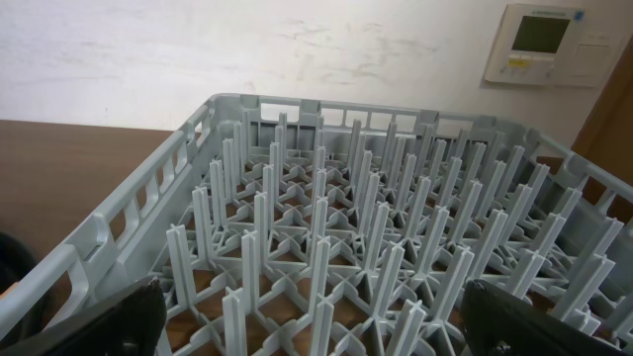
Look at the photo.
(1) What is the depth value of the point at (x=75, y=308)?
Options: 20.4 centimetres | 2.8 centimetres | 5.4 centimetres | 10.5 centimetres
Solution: 20.4 centimetres
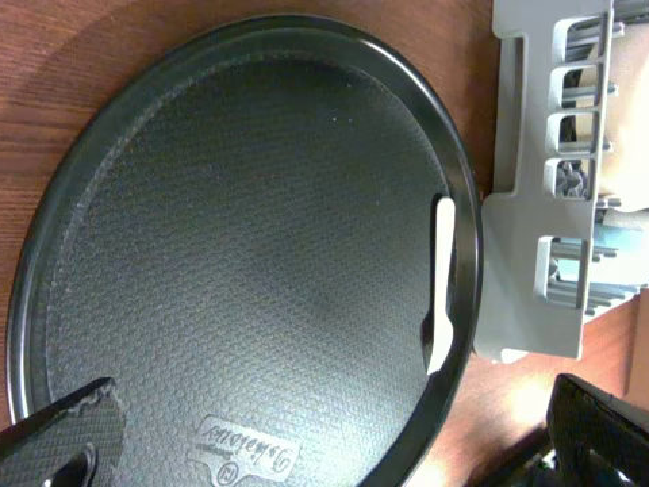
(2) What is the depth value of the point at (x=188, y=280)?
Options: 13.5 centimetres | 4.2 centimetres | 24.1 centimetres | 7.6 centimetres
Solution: 24.1 centimetres
